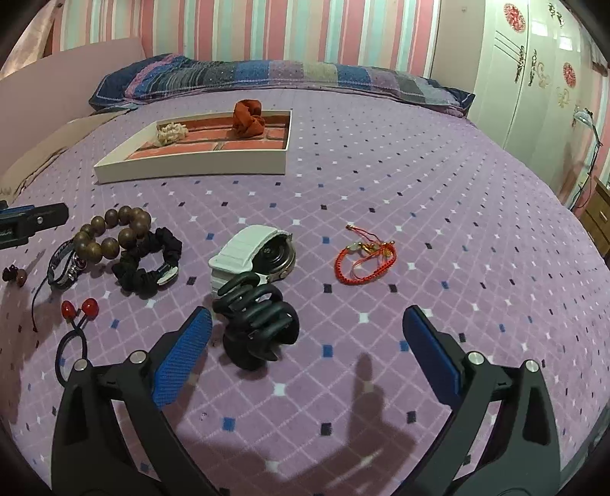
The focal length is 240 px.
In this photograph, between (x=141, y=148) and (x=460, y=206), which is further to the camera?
(x=141, y=148)

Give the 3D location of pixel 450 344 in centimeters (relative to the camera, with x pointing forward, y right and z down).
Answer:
(7.3, 5.7, 4.0)

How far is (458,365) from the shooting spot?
61 mm

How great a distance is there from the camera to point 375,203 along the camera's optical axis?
26.4 centimetres

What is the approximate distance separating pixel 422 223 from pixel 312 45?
1.68 metres

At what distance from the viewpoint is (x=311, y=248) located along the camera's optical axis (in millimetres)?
203

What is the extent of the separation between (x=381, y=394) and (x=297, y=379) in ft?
0.17

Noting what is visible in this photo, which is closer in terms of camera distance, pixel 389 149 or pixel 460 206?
pixel 460 206

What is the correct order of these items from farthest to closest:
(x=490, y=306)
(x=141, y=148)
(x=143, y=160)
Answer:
(x=141, y=148) → (x=143, y=160) → (x=490, y=306)

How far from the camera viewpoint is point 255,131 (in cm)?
39.6

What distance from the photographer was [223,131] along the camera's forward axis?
428mm

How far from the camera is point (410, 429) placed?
97 millimetres

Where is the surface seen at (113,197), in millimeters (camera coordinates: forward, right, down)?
(248, -271, -64)

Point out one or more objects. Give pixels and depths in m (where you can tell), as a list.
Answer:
- red string bracelet (364, 260)
- black scrunchie (150, 263): 0.175 m
- white wardrobe (533, 69)
- white-strap watch (253, 258)
- red-bead hair tie (91, 308)

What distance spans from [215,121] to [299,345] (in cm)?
49.5

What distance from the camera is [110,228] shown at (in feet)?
0.67

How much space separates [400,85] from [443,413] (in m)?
1.33

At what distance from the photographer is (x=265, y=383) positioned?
119 mm
